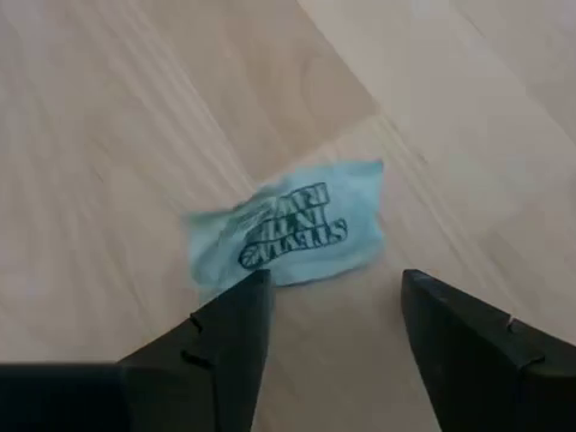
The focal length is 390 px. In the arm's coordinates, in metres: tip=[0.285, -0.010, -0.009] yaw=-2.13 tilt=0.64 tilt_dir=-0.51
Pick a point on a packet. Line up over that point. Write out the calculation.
Packet: at (288, 226)
Going straight down, the gripper lands at: (334, 285)
Gap right in the picture ≈ -0.013 m
Gap up in the picture ≈ 0.017 m
Picture right, in the arm's axes = (cos(yaw), sin(yaw)) = (cos(-2.13), sin(-2.13)) = (-0.531, -0.848)
Picture up, in the arm's axes = (-sin(yaw), cos(yaw)) = (0.848, -0.531)
Move = gap right * picture right + gap up * picture up = -0.013 * (-0.531, -0.848) + 0.017 * (0.848, -0.531) = (0.021, 0.002) m
New position = tip + move = (0.285, -0.010) + (0.021, 0.002) = (0.306, -0.008) m
Length of the move = sqrt(0.021^2 + 0.002^2) = 0.021 m
Lined up to begin with (within 0.02 m)? 0.021 >= 0.02, so no
